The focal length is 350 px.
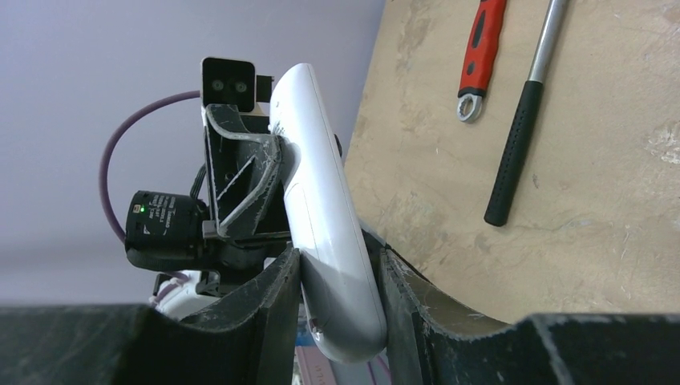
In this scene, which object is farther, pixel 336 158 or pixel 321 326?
pixel 336 158

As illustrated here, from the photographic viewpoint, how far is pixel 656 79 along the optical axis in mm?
220

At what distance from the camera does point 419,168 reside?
1.480 feet

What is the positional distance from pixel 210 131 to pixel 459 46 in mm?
318

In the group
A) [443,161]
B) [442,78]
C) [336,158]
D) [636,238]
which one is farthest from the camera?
[442,78]

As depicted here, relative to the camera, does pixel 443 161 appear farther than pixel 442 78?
No

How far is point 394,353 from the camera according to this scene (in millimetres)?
100

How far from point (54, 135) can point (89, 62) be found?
0.131 metres

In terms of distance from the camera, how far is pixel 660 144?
21.2 cm

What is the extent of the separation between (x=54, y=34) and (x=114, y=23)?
8.3cm

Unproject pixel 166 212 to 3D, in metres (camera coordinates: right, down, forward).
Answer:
(-0.146, 0.012, 0.282)

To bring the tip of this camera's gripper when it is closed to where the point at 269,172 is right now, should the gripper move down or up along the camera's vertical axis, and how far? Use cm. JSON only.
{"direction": "up", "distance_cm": 3.8}

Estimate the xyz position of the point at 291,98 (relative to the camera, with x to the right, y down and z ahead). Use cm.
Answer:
(-2.7, -4.8, 16.8)

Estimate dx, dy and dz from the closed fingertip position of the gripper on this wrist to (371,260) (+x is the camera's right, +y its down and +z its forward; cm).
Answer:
(1.2, -0.1, -0.8)

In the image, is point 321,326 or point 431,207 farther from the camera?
point 431,207

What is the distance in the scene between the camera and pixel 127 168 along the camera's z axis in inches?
23.60

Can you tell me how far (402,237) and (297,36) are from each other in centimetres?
41.6

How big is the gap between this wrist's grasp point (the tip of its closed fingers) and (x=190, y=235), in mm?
186

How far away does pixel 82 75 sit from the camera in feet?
1.790

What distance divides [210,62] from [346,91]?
441 mm

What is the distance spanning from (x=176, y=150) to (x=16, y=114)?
8.98 inches

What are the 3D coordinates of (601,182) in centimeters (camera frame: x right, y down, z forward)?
(17.8, -1.0, 24.1)

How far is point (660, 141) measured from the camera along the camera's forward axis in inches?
8.37

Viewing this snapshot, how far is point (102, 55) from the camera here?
547 millimetres

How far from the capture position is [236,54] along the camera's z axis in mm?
607

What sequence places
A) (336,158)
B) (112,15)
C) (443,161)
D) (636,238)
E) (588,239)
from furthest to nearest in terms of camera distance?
(112,15) → (443,161) → (588,239) → (636,238) → (336,158)

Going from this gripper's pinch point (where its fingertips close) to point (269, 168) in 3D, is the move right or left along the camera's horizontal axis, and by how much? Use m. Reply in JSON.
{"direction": "left", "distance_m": 0.034}
